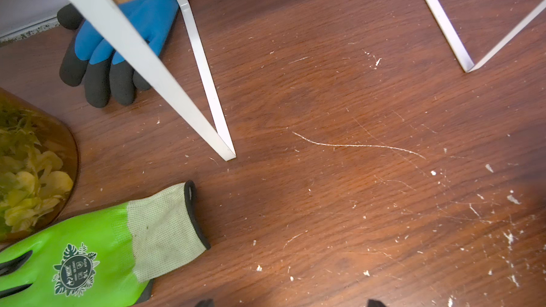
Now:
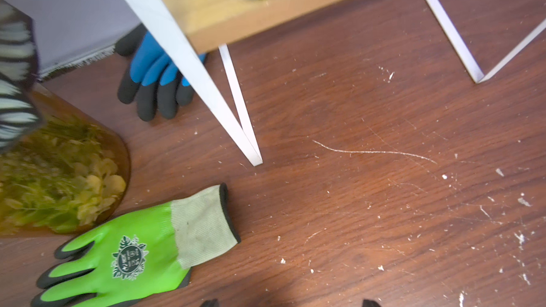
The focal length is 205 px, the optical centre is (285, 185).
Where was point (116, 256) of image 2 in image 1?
[58, 269]
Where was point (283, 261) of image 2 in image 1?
[259, 268]
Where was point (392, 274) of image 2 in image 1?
[378, 279]
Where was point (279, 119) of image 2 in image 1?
[255, 107]
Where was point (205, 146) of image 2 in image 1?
[169, 137]
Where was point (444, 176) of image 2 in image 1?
[433, 172]
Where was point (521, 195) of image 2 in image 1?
[511, 192]
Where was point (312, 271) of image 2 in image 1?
[291, 278]
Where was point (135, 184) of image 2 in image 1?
[85, 181]
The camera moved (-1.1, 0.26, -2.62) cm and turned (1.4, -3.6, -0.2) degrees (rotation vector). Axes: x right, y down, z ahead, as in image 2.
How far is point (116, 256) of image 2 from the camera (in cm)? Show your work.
Match in image 1: (58, 269)
Lens distortion: small, but non-square pixels can throw off triangulation
Depth: about 22.8 cm
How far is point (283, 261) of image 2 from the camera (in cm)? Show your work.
Match in image 1: (259, 268)
Lens distortion: small, but non-square pixels can throw off triangulation
Depth: about 22.8 cm
